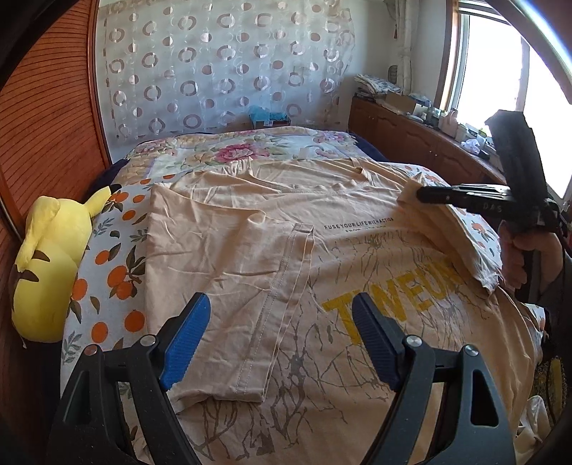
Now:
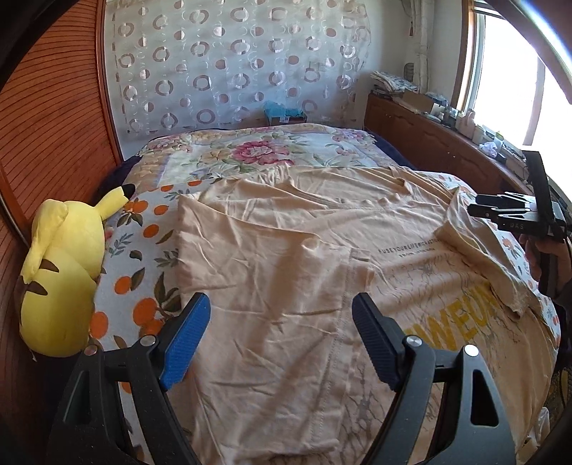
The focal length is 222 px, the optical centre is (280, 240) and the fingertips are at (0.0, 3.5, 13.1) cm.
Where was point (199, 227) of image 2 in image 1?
[166, 209]
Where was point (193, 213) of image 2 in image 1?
[163, 198]
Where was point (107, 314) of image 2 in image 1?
[87, 280]
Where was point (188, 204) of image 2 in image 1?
[159, 191]
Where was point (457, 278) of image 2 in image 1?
[408, 252]
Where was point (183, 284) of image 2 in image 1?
[149, 252]
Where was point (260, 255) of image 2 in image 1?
[212, 228]
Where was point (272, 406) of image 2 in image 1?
[208, 351]
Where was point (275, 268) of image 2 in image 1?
[224, 239]
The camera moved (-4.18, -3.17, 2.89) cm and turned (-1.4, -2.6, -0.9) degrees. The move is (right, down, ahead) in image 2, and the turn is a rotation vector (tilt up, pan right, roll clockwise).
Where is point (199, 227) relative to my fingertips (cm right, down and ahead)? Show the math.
In image 1: (166, 209)
Lens distortion: too large to triangulate
Depth by eye: about 21.5 cm
Right of the camera: about -8.2 cm
Down from the camera: about -1.3 cm
From the fingertips = (right, down, depth) - fingertips = (-8.2, -1.3, 21.5) - (0.0, 3.5, 13.1) = (-8.2, -4.8, 8.4) cm
Between the fingers? no
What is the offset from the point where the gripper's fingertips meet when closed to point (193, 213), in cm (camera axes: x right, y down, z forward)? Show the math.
In image 1: (163, 198)
Lens distortion: too large to triangulate
Depth by eye: about 21.5 cm
Right of the camera: about -8.9 cm
Down from the camera: about -2.8 cm
From the fingertips = (right, down, depth) - fingertips = (-8.9, -2.8, 21.5) - (0.0, 3.5, 13.1) = (-8.9, -6.3, 8.4) cm
Between the fingers? no
